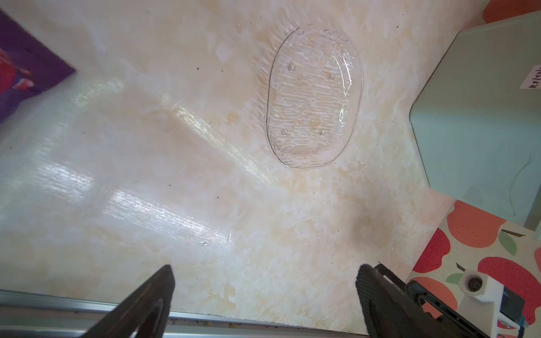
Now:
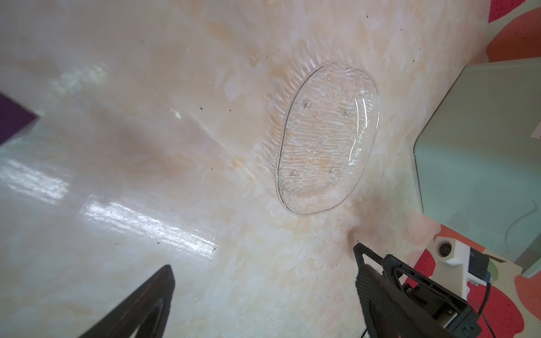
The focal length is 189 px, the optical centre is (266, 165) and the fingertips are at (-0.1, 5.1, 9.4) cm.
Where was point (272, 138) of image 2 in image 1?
[262, 97]
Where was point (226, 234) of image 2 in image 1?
[227, 184]
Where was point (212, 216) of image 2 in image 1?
[213, 166]
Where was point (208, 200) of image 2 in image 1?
[209, 151]
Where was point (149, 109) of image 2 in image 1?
[156, 67]
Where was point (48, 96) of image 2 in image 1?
[83, 56]
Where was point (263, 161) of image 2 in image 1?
[255, 118]
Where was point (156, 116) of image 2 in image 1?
[161, 73]
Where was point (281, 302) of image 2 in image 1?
[284, 260]
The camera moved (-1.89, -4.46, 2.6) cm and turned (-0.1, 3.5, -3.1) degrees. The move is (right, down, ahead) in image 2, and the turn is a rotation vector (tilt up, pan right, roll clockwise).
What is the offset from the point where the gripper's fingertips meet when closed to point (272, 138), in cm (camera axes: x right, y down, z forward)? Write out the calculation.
Same point in image 1: (262, 97)
Lens distortion: small, but non-square pixels can throw off triangulation
Estimated depth ≈ 17.5 cm
Right of the camera = (x − centre x) × depth ÷ focal length = (272 − 266) × 17.5 ÷ 189 = 0.6 cm
Down from the camera = (y − centre y) × depth ÷ focal length = (138 − 165) × 17.5 ÷ 189 = -2.5 cm
From the fingertips = (right, down, depth) − fingertips = (0.6, -2.5, 17.5) − (-0.1, 5.1, 9.4) = (0.7, -7.6, 8.1) cm
Between the fingers? no
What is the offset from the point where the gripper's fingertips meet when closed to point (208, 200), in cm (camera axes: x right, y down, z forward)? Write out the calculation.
Same point in image 1: (209, 151)
Lens distortion: small
With the camera's turn undone = (209, 151) rotated by (0.1, -3.5, 3.1) degrees = (197, 147)
Disparity in y = 147 − 200 = -53 px
Pixels from centre = 147 − 165 = -18 px
Depth = (focal length × move down − pixels from centre × move ahead) ÷ disparity = (189 × (-4.46) − (-18) × 2.6) ÷ (-53) = (-842.94 − (-46.8)) ÷ (-53) = -796.14 ÷ (-53) = 15.0 cm
Right of the camera ≈ -4.6 cm
Down from the camera ≈ 2.6 cm
From the fingertips = (right, down, depth) − fingertips = (-4.6, 2.6, 15.0) − (-0.1, 5.1, 9.4) = (-4.5, -2.5, 5.6) cm
Between the fingers? no
